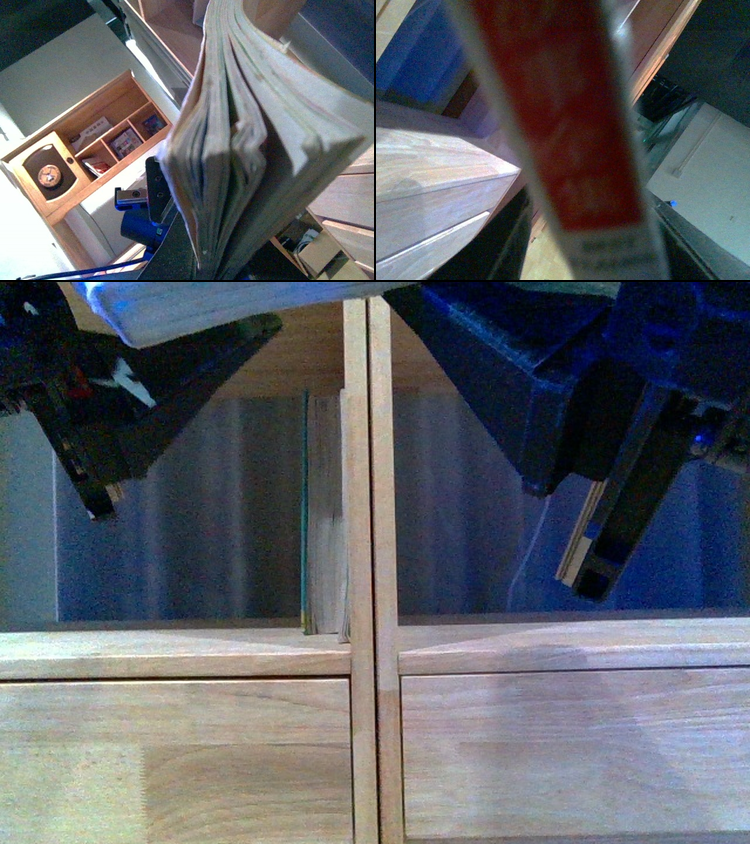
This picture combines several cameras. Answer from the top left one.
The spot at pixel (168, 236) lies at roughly 0.071 meters from the camera.
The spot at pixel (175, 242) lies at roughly 0.068 meters from the camera.
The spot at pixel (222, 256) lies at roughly 0.065 meters from the camera.
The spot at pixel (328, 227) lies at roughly 0.623 meters from the camera.
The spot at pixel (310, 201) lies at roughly 0.067 meters from the camera.
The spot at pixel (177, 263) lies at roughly 0.061 meters from the camera.
